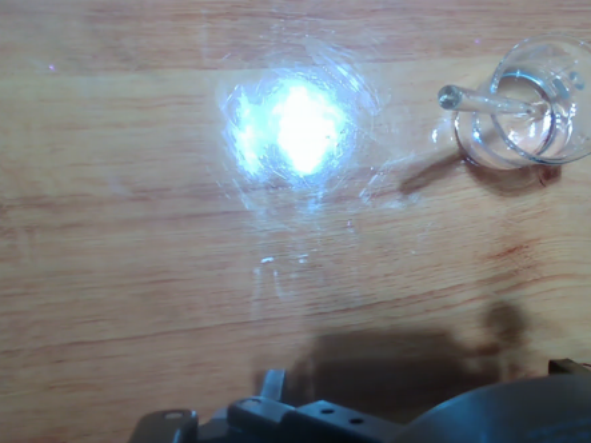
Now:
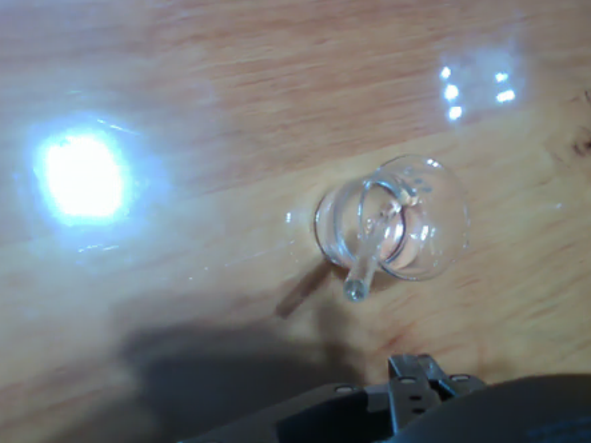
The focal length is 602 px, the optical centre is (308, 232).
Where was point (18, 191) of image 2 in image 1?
[202, 26]
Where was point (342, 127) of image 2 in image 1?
[510, 24]
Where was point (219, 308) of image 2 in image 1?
[347, 172]
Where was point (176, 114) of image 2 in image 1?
out of view
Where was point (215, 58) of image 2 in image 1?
out of view
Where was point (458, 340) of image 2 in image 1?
[584, 270]
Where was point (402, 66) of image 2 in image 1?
out of view
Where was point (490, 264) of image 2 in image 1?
out of view
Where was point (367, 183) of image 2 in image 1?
[522, 81]
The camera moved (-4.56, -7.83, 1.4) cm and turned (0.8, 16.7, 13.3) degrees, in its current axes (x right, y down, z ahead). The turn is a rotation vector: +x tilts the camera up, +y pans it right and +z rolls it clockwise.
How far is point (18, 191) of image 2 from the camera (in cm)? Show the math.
Match in image 1: (202, 26)
Lens distortion: small
Corrected for the turn = (202, 26) rotated by (-0.8, -16.7, -13.3) degrees = (-43, 67)
Shift in y = 67 - 191 = -124 px
Pixels from centre = 67 - 232 = -165 px
Depth = (focal length * move down - pixels from centre * move ahead) / shift = (602 * (-7.83) - (-165) * 1.4) / (-124) = (-4713.66 - (-231)) / (-124) = -4482.66 / (-124) = 36.2 cm
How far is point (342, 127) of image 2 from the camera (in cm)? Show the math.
Match in image 1: (510, 24)
Lens distortion: small
Corrected for the turn = (510, 24) rotated by (-0.8, -16.7, -13.3) degrees = (279, 22)
Shift in y = 22 - 127 = -105 px
Pixels from centre = 22 - 232 = -210 px
Depth = (focal length * move down - pixels from centre * move ahead) / shift = (602 * (-7.83) - (-210) * 1.4) / (-105) = (-4713.66 - (-294)) / (-105) = -4419.66 / (-105) = 42.1 cm
